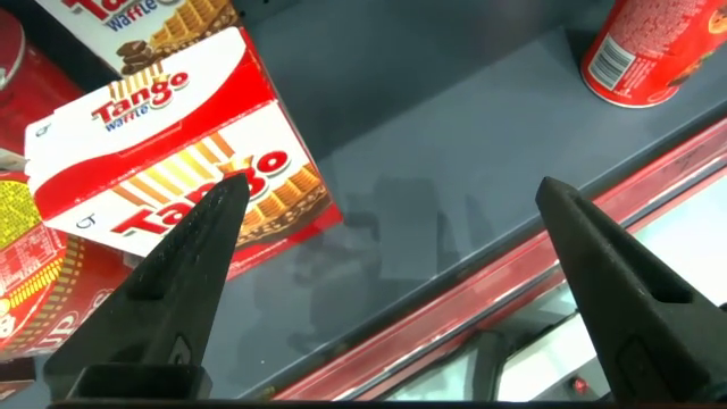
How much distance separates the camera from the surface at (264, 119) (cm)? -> About 14.7 cm.
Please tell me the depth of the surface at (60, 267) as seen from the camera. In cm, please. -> It's roughly 16.6 cm from the lens.
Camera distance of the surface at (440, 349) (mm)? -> Somewhere near 273 mm.
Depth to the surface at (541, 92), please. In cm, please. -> 28.4 cm from the camera.
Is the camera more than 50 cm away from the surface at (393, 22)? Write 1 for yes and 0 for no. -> 0
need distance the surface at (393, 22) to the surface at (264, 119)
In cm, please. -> I get 23.2 cm.
